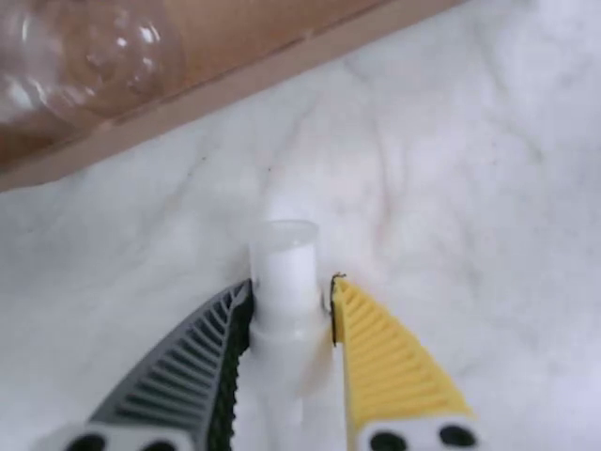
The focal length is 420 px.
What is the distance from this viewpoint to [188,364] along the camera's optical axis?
0.093 m

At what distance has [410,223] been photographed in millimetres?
145

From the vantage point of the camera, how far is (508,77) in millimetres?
144

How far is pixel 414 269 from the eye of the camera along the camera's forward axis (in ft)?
0.483

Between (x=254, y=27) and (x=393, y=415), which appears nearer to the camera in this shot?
(x=393, y=415)

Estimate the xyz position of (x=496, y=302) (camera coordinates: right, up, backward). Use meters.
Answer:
(0.070, -0.027, -0.152)

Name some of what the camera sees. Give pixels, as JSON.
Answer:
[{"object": "clear bottle", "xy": [94, 56]}, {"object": "cardboard box", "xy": [235, 79]}]

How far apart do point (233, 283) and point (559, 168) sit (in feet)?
0.393

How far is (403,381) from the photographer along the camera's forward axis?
0.086 m

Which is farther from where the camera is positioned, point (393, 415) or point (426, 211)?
point (426, 211)

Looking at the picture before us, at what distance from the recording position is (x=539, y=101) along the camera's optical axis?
14.6 centimetres

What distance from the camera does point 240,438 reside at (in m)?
0.147

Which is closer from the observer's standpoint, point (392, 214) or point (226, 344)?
point (226, 344)

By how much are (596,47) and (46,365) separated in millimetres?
215

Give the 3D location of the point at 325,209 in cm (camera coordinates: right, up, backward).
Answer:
(0.8, 0.6, -14.2)

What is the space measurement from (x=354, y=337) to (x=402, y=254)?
52 millimetres

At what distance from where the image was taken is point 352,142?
0.140m
